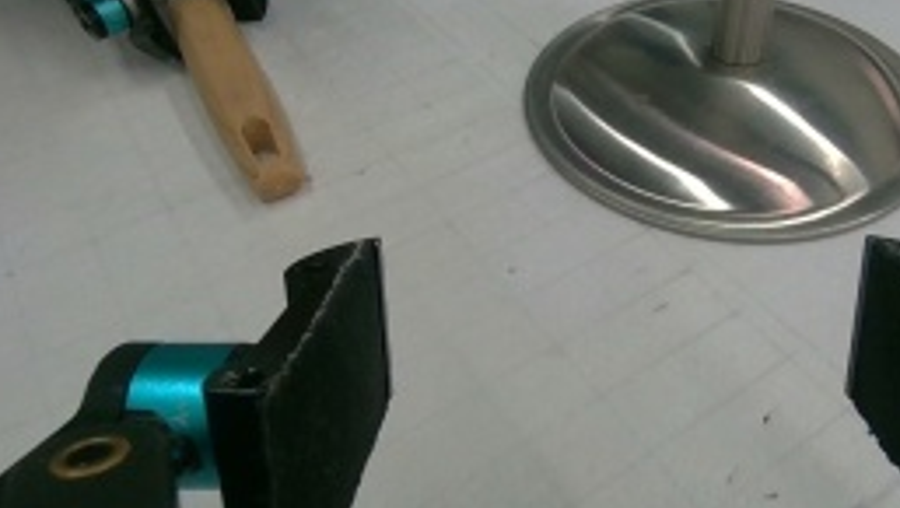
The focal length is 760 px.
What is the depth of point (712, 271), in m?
0.22
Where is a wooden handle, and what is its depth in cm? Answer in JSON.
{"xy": [239, 99], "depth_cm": 25.7}
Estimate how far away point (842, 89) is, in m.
0.27
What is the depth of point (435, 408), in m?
0.19
